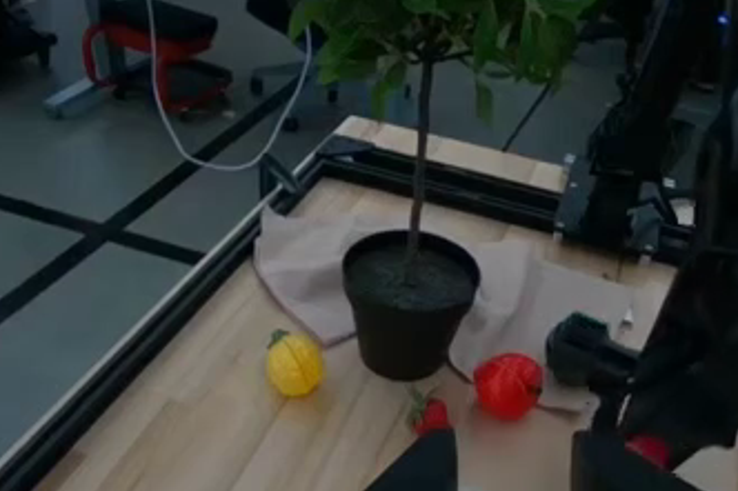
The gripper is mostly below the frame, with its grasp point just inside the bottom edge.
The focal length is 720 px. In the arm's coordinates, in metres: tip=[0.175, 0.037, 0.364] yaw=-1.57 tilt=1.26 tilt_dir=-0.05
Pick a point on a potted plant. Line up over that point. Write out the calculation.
Potted plant: pixel (414, 3)
Going straight down, the gripper lands: below the image
Gap right in the image: about -0.030 m
Gap up in the image: about 0.345 m
Image right, in the arm's axes = (cos(yaw), sin(yaw)) = (cos(-1.57), sin(-1.57)) = (0.001, -1.000)
Image up, in the arm's axes = (-sin(yaw), cos(yaw)) = (1.000, 0.001)
Move = gap right * image right + gap up * image up = -0.030 * (0.001, -1.000) + 0.345 * (1.000, 0.001) = (0.345, 0.030) m
Goal = tip + move = (0.175, 0.037) + (0.345, 0.030) = (0.520, 0.067) m
Distance to move = sqrt(0.345^2 + 0.030^2) = 0.346 m
Already lined up (within 0.02 m)? 0.346 >= 0.02, so no
